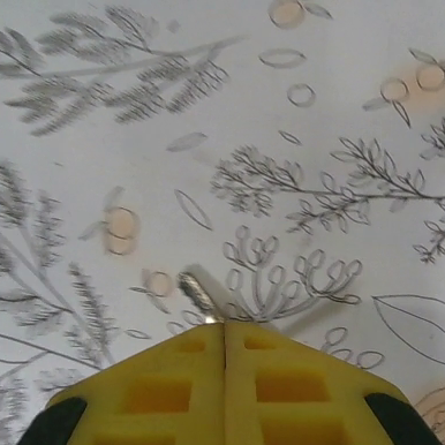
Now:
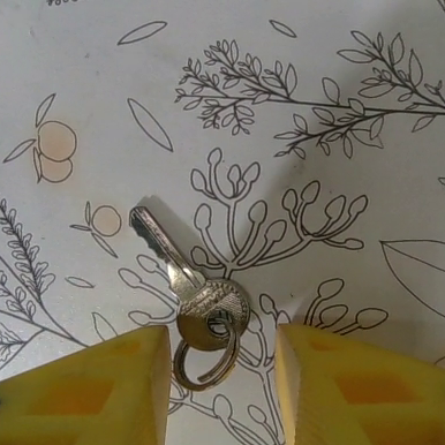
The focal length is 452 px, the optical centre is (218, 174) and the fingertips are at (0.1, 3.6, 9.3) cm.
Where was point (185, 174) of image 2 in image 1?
[219, 246]
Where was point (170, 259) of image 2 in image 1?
[208, 313]
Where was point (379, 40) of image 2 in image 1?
[361, 144]
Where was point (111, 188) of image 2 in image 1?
[163, 258]
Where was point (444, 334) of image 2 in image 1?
[430, 373]
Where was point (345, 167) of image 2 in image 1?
[341, 239]
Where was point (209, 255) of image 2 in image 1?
[239, 310]
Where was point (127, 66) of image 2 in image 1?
[175, 166]
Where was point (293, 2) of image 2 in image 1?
[296, 119]
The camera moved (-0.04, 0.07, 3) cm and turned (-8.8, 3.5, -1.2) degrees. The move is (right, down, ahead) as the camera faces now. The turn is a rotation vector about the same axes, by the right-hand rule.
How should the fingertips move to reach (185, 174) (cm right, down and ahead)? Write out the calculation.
Match in image 1: (219, 246)
Lens distortion: small
With the camera's turn undone = (219, 246) rotated by (8.8, -3.5, 1.2) degrees = (191, 176)
Disparity in x = 191 − 185 = 6 px, too small to triangulate
Depth ≈ 9.3 cm
Right of the camera = (x − centre x) × depth / focal length = (185 − 218) × 9.3 / 452 = -0.7 cm
Down from the camera = (y − centre y) × depth / focal length = (174 − 174) × 9.3 / 452 = 0.0 cm
From the fingertips = (right, down, depth) − fingertips = (-0.7, 0.0, 9.3) − (0.1, 3.6, 9.3) = (-0.8, -3.6, 0.0) cm
Between the fingers? no
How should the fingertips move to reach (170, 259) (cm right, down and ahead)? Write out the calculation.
Match in image 1: (208, 313)
Lens distortion: small
With the camera's turn undone = (208, 313) rotated by (8.8, -3.5, 1.2) degrees = (179, 240)
Disparity in y = 240 − 259 = -19 px
Pixels from centre = 240 − 174 = 66 px
Depth = (focal length × move down − pixels from centre × move ahead) / disparity = (452 × 0.07 − 66 × 3) / (-19) = (31.64 − 198) / (-19) = -166.36 / (-19) = 8.8 cm
Right of the camera = (x − centre x) × depth / focal length = (170 − 218) × 8.8 / 452 = -0.9 cm
Down from the camera = (y − centre y) × depth / focal length = (259 − 174) × 8.8 / 452 = 1.7 cm
From the fingertips = (right, down, depth) − fingertips = (-0.9, 1.7, 8.8) − (0.1, 3.6, 9.3) = (-1.0, -1.9, -0.5) cm
Between the fingers? no
